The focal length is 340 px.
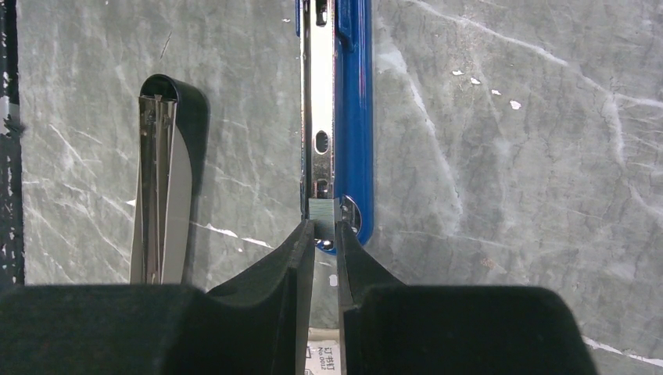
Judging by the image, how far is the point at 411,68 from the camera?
0.530ft

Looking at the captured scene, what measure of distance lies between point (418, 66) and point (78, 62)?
8.69 inches

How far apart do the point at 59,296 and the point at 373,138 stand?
0.495ft

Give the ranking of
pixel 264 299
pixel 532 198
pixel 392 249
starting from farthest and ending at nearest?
pixel 392 249, pixel 532 198, pixel 264 299

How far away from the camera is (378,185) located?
0.576ft

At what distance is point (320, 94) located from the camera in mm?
148

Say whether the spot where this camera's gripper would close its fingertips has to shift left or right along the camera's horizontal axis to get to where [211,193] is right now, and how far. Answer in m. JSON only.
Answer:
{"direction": "left", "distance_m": 0.071}

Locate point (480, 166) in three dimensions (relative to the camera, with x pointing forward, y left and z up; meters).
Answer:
(0.160, -0.067, 0.009)

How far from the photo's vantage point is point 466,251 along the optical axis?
168 mm

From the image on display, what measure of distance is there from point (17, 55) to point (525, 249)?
0.347 meters

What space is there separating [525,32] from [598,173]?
2.72 inches

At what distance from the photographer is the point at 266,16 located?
17.9cm

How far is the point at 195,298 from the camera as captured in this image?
0.111 ft

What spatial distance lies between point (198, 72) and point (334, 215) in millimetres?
122

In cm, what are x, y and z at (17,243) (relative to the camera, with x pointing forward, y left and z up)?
(27.1, 25.8, -4.6)

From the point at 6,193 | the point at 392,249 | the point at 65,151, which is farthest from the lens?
the point at 6,193

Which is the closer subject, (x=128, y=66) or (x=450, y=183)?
(x=450, y=183)

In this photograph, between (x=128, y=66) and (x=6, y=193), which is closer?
(x=128, y=66)

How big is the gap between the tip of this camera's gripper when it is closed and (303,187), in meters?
0.020

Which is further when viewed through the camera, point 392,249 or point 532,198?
point 392,249

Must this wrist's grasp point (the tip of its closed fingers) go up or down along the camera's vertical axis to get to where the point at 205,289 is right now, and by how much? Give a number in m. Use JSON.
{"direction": "down", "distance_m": 0.049}

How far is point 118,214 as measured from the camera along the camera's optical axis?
23.4cm

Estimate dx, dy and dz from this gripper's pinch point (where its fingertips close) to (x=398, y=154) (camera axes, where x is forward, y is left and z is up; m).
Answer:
(0.021, -0.036, 0.034)

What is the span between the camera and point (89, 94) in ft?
0.735

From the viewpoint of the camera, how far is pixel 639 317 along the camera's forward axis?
0.150 m

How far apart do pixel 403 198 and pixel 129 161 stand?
7.08 inches

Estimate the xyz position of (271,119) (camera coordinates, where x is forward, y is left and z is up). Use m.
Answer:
(0.188, 0.036, 0.036)
